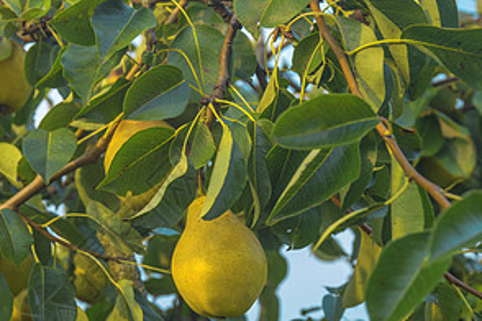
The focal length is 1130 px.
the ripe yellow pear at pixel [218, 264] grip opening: 0.073 m
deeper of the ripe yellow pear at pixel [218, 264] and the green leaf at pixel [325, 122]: The ripe yellow pear
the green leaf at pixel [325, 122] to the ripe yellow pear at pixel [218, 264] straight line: 0.203 m
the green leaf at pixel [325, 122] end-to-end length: 0.065 m
